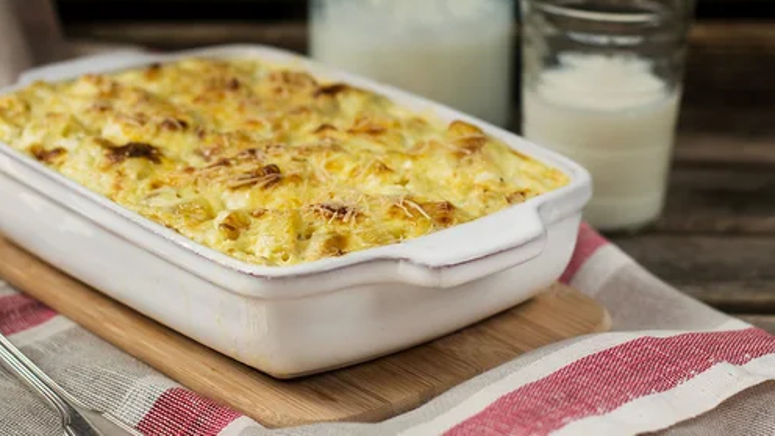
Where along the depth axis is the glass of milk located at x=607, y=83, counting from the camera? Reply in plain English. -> 0.984 metres.
